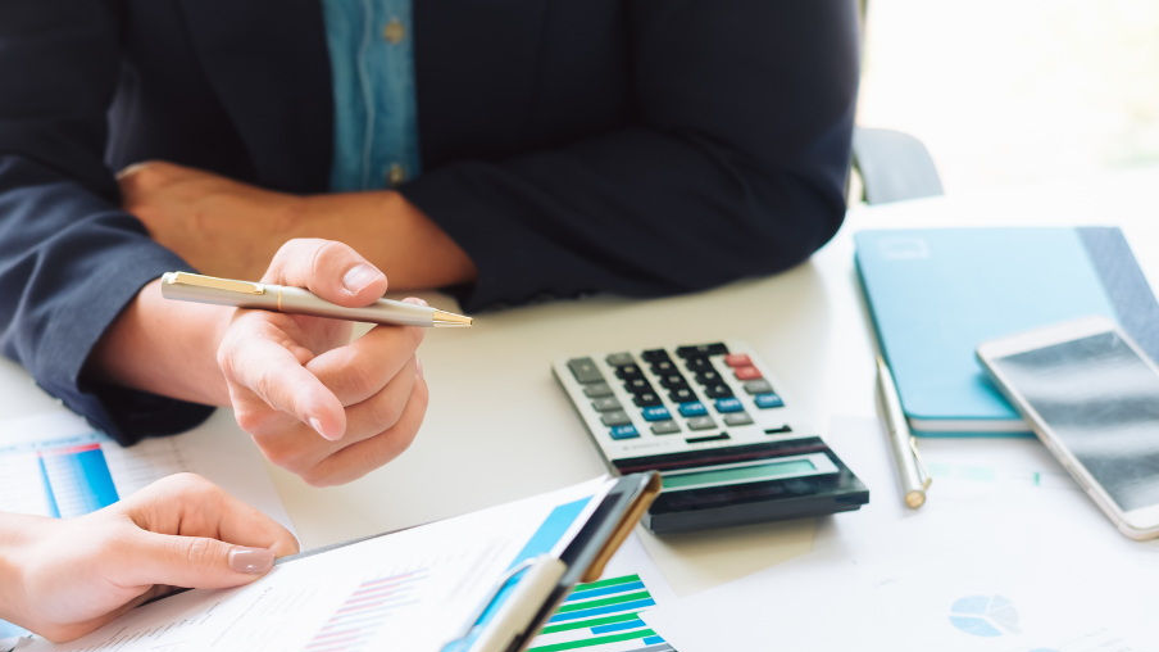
- width of the calculator in centimetres? Number only.
= 10.7
